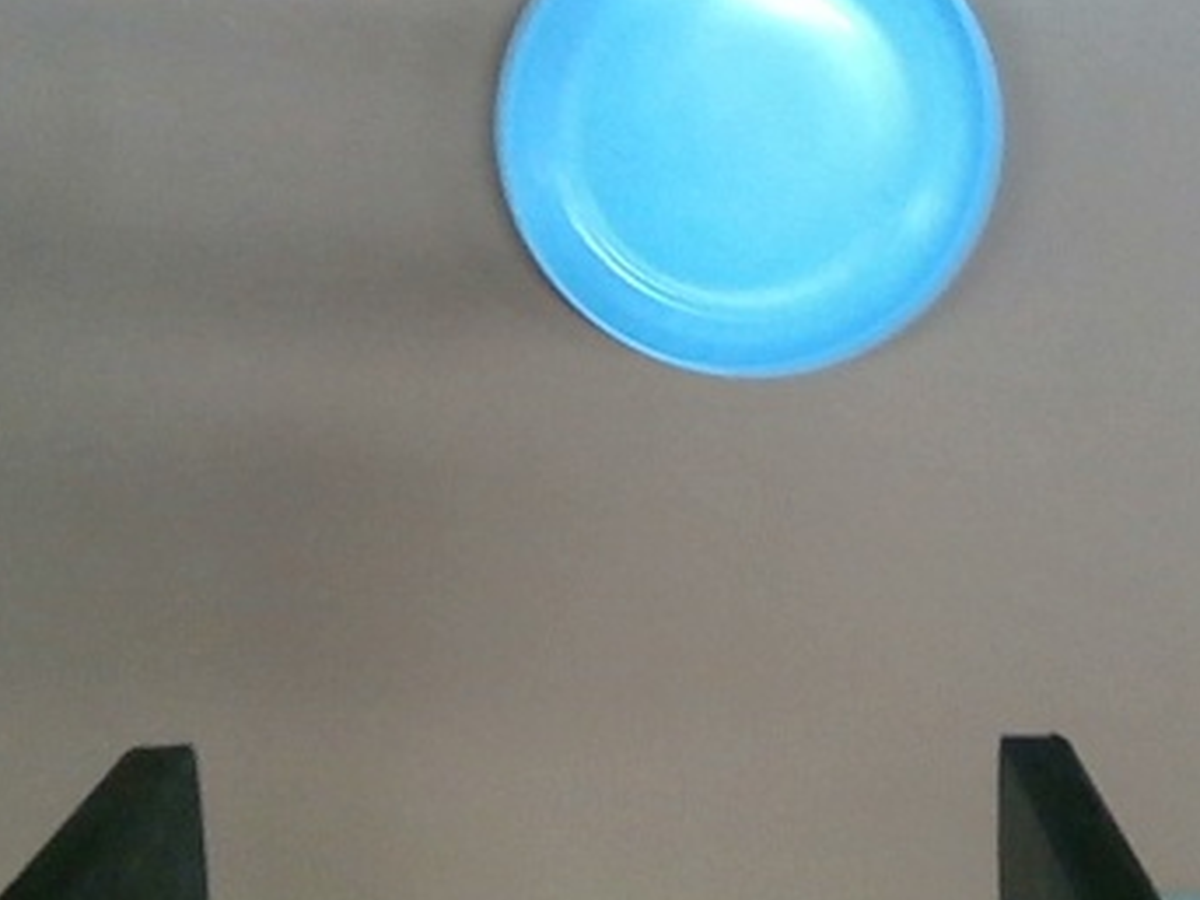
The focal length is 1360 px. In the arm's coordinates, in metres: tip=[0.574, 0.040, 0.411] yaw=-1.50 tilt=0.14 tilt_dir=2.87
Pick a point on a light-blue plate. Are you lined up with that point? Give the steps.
Light-blue plate: at (750, 124)
Spot straight below the gripper: (701, 169)
Error right in the picture ≈ 0.020 m
Error up in the picture ≈ 0.019 m
Picture right, in the arm's axes = (cos(yaw), sin(yaw)) = (cos(-1.50), sin(-1.50)) = (0.071, -0.997)
Picture up, in the arm's axes = (-sin(yaw), cos(yaw)) = (0.997, 0.071)
Move = error right × picture right + error up × picture up = 0.020 × (0.071, -0.997) + 0.019 × (0.997, 0.071) = (0.020, -0.019) m
Goal = tip + move = (0.574, 0.040) + (0.020, -0.019) = (0.594, 0.021) m
Length of the move = √(0.020² + (-0.019)²) = 0.028 m
Lined up (within 0.02 m)? 0.028 ≥ 0.02, so no
